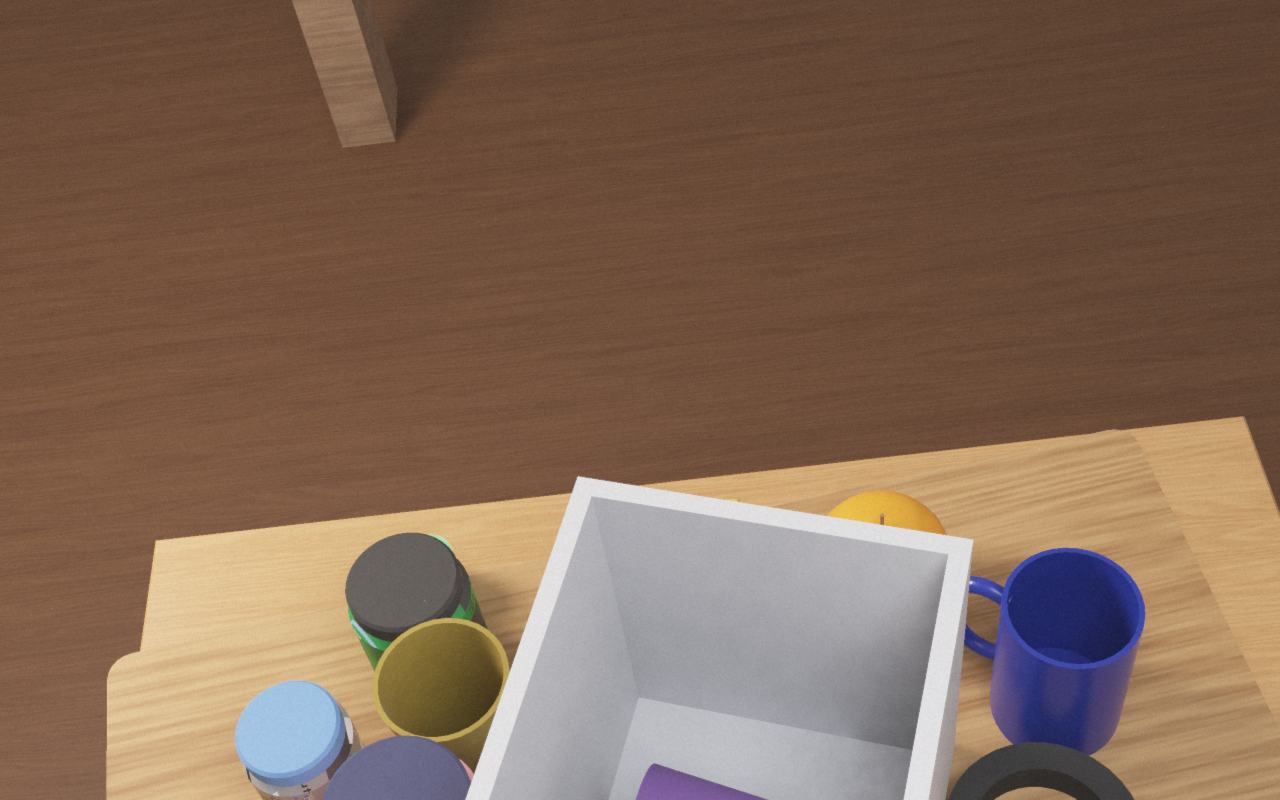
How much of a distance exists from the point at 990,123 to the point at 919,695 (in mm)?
1671

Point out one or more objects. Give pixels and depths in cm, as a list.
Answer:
- cup (442, 685): 96.4 cm
- mug (1066, 627): 97.0 cm

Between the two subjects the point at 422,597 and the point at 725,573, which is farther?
the point at 422,597

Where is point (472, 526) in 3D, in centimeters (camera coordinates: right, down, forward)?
(-11.2, 8.4, 109.8)

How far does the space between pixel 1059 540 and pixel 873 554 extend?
27.9 centimetres

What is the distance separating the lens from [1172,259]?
223.7cm

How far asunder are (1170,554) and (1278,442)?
1.11 metres

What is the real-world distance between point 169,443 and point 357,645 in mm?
1271

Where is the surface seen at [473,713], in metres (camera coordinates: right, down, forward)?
(-0.100, 0.188, 0.990)

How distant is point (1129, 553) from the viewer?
1.03m

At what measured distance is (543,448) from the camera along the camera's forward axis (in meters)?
2.16

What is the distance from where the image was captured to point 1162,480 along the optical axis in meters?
1.06

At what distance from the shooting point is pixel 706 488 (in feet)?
3.60

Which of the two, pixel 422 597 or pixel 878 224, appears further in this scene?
pixel 878 224

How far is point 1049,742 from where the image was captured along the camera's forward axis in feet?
3.07

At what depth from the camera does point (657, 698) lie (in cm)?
99.7

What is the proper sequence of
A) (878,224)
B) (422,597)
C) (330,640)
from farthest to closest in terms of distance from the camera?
(878,224), (330,640), (422,597)

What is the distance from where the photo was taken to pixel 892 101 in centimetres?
248.7
